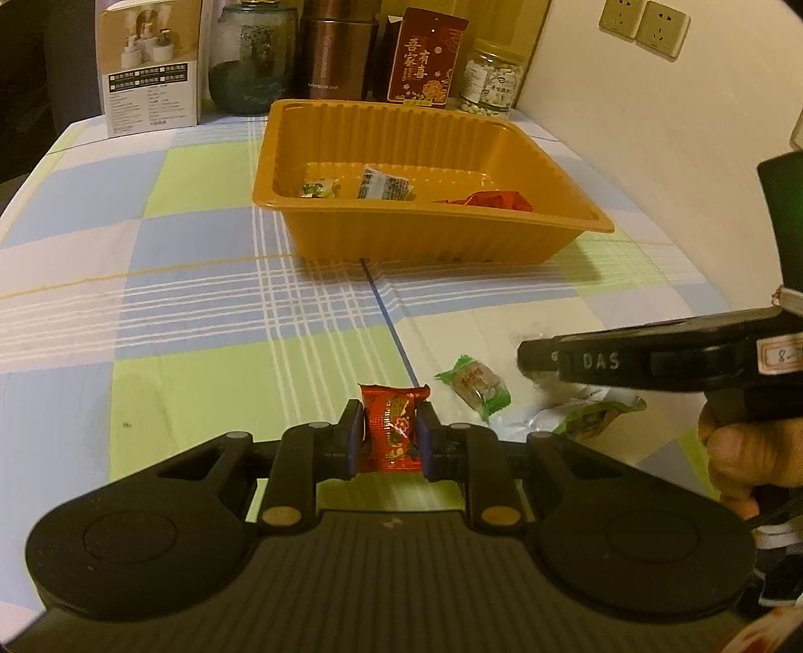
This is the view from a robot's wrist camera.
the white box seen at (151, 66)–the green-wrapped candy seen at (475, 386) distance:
49.3 centimeters
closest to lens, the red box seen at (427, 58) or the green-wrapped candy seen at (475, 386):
the green-wrapped candy
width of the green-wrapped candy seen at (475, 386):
2.4 centimeters
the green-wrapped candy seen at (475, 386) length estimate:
3.9 centimeters
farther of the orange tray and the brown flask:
the brown flask
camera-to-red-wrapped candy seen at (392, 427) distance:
14.3 centimeters
